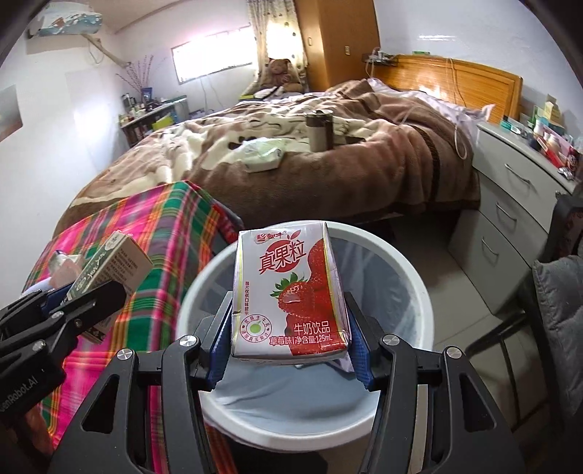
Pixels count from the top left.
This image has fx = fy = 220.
Pixel x=418, y=191 and the strawberry milk carton seen at x=289, y=291 are 63 cm apart.
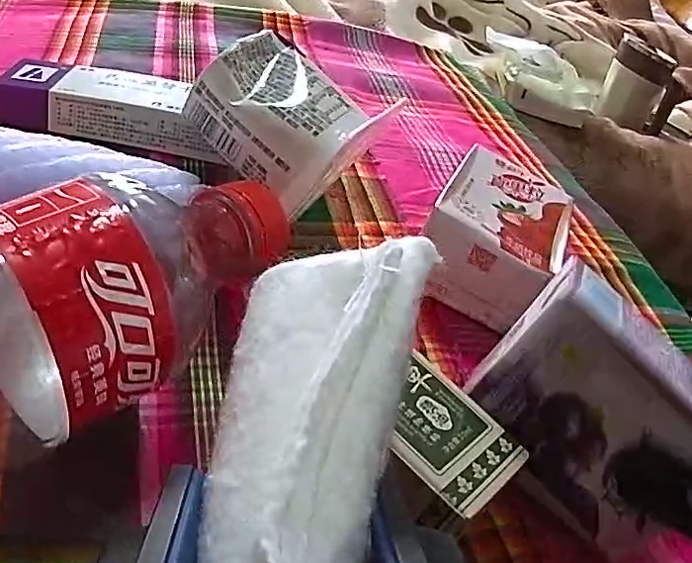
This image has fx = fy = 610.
The opened white carton seen at x=273, y=116 and the flask seen at x=639, y=81 are 70 cm apart.
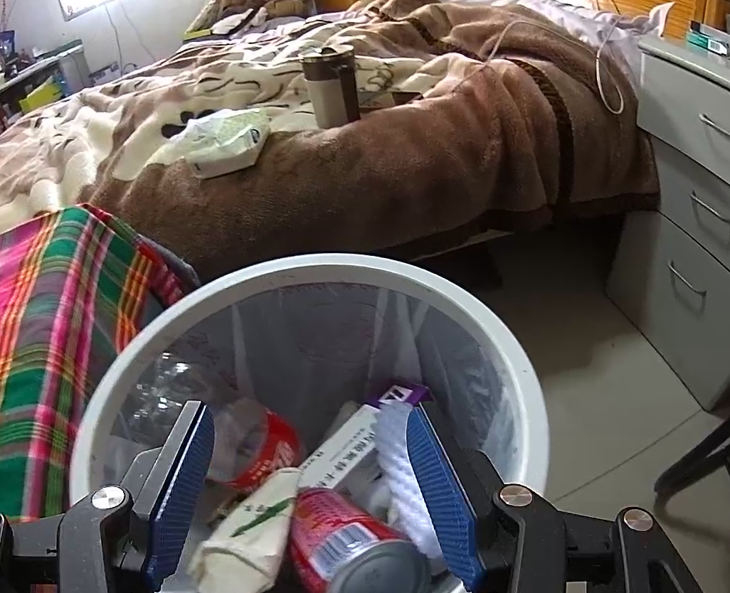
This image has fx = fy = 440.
The white round trash bin seen at x=519, y=373 and the crumpled paper wrapper seen at x=246, y=543 are 15 cm apart.
